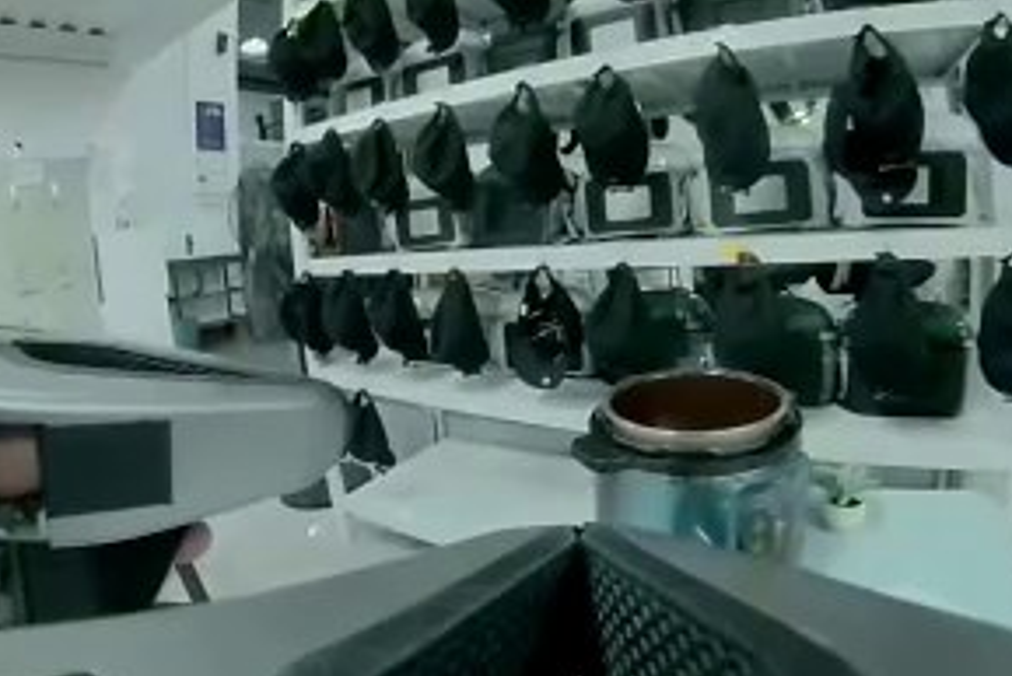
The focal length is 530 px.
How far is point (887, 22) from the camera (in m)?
0.841
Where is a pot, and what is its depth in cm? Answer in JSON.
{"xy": [691, 453], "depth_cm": 50.8}
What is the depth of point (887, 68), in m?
0.808
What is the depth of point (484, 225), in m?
1.466
